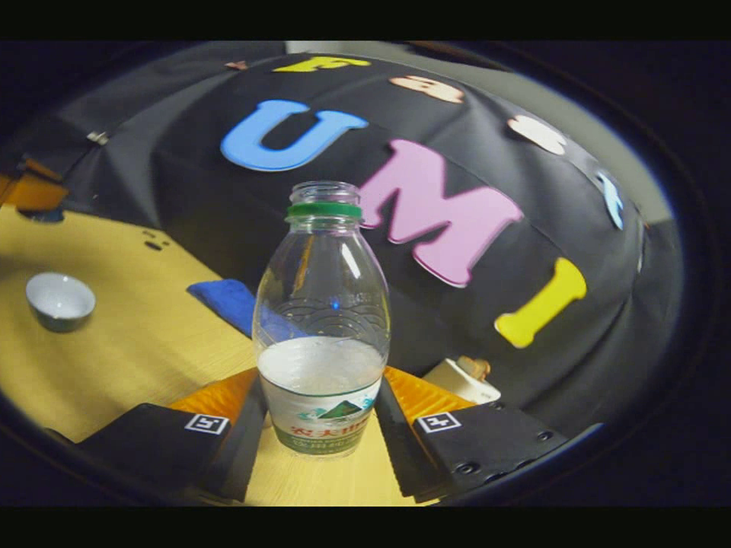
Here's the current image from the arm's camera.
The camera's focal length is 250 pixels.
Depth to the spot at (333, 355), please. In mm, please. 95
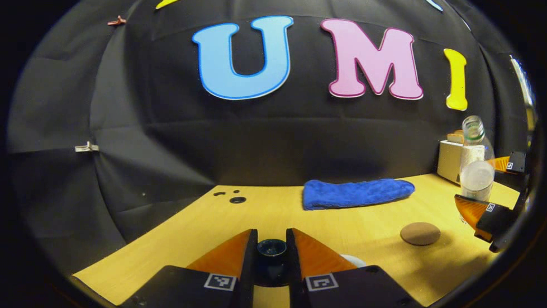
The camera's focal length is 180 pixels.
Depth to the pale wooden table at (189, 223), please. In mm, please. 395
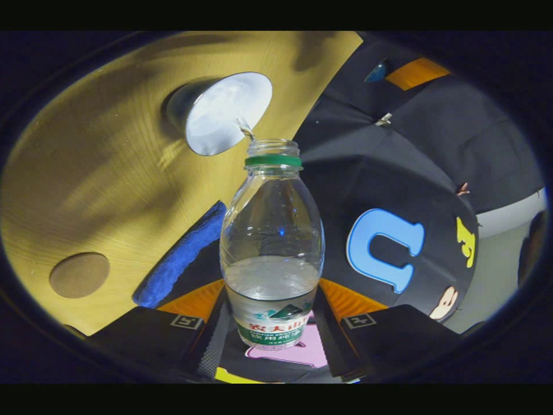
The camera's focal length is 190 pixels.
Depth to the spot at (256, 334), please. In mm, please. 103
